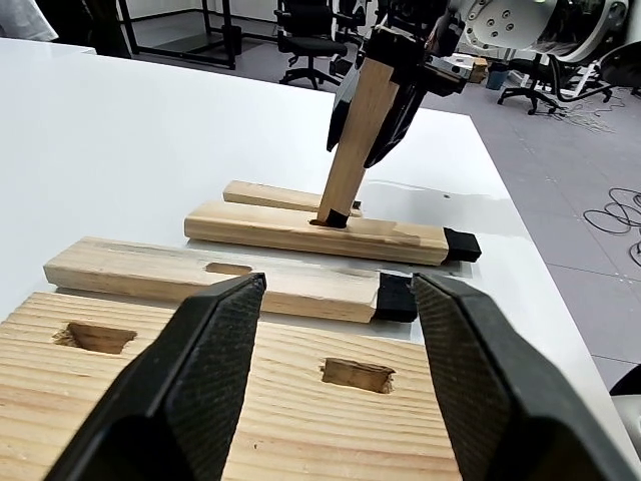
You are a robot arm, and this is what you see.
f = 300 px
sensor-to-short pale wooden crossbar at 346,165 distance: 9 in
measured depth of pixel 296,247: 10 in
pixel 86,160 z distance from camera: 13 in
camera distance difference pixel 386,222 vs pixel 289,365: 4 in
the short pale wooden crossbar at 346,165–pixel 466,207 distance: 7 in
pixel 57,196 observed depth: 11 in
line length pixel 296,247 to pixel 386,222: 3 in
